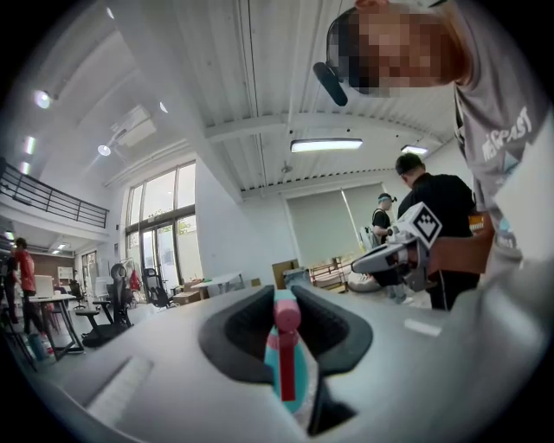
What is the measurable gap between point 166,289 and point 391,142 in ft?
22.806

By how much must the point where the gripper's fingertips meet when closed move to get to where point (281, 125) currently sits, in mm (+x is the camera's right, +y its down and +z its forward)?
(12, -1220, 1262)

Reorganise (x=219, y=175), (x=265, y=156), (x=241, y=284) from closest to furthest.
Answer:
(x=219, y=175) < (x=265, y=156) < (x=241, y=284)

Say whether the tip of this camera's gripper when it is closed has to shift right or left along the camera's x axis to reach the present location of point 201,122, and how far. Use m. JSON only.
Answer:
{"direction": "left", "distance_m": 0.911}

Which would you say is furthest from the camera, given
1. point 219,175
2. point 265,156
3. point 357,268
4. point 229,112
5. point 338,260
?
point 338,260

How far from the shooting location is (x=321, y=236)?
331.7 cm

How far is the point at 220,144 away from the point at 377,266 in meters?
2.138

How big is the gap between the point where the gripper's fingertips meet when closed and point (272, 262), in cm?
304.1

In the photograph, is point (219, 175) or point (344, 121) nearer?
point (344, 121)

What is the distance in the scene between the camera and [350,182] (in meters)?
3.690

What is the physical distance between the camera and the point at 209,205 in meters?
3.172

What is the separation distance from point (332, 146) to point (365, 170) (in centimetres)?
266.4

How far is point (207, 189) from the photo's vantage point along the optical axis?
128.41 inches

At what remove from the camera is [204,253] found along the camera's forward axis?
9.520 ft

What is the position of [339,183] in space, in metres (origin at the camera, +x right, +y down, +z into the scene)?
(1.788, -1.126, 3.648)

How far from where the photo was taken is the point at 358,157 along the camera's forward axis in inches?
109.02

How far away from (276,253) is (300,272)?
81.5 centimetres

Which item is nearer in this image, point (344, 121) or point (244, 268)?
point (344, 121)

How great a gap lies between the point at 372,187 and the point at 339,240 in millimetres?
2295

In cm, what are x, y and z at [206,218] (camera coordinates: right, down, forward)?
(-189.0, -7.2, 309.7)

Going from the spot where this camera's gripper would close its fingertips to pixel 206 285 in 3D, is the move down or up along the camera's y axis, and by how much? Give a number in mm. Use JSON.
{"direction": "down", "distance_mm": 862}

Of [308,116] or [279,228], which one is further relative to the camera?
[279,228]

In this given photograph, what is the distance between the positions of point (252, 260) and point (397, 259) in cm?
305.0

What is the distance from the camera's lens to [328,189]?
3.588 metres

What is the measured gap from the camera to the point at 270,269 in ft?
9.708

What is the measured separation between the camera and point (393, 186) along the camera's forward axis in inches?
148.75

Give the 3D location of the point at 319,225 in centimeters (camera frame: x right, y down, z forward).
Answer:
(105.3, 11.0, 337.8)
